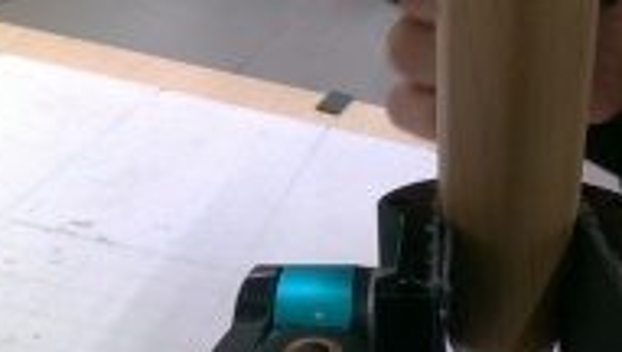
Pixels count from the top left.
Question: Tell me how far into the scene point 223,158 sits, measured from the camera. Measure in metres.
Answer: About 0.474 m.

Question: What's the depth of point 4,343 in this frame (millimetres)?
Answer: About 311 mm.

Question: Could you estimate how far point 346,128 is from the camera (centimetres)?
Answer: About 56.3 cm.

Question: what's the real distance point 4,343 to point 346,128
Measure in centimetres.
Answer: About 31.3 cm.

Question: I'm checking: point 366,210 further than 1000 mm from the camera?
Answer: No.

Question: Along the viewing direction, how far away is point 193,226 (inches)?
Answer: About 15.8 in.

